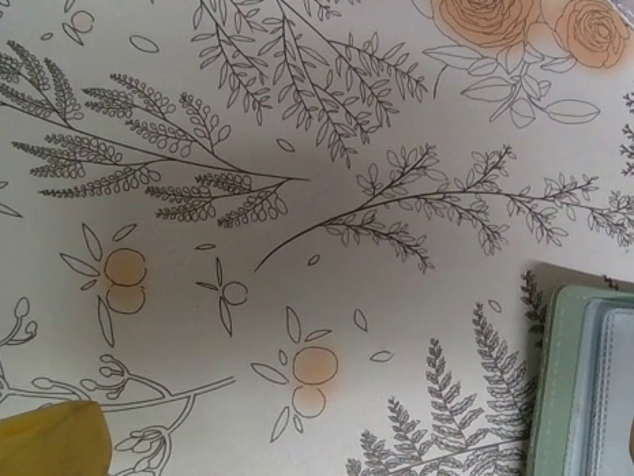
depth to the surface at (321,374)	15 centimetres
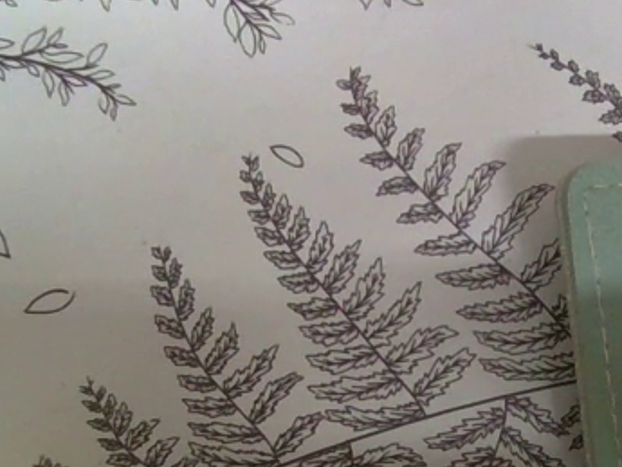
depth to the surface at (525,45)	10 centimetres
